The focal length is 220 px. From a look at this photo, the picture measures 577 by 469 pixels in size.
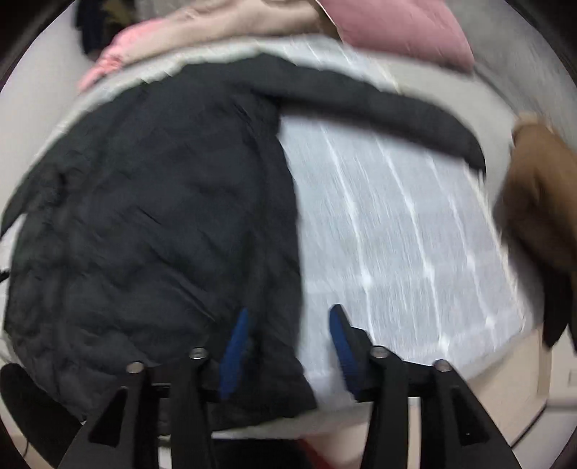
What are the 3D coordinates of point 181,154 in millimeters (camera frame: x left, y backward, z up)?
(123, -216, 109)

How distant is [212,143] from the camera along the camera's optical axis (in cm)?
21.7

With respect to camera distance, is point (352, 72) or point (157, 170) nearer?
point (157, 170)

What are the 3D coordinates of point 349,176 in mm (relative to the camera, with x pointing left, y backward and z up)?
(-67, -225, 79)

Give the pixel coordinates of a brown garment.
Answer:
(541, 201)

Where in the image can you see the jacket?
(151, 224)

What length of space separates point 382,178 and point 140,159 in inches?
11.87

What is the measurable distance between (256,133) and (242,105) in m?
0.057

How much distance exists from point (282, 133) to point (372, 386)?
265 mm

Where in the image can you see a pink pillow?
(400, 28)

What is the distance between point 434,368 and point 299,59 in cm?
57.7

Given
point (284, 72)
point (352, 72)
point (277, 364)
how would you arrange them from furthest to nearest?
point (352, 72) → point (284, 72) → point (277, 364)

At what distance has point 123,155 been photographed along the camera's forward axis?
22.6cm

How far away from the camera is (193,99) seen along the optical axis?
10.06 inches

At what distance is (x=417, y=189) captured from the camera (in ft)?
0.742

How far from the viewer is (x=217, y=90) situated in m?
0.254

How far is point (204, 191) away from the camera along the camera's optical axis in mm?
198

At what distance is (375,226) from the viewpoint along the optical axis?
8.10 inches

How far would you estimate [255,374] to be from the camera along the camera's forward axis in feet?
0.450

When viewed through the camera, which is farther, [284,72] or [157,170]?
[284,72]
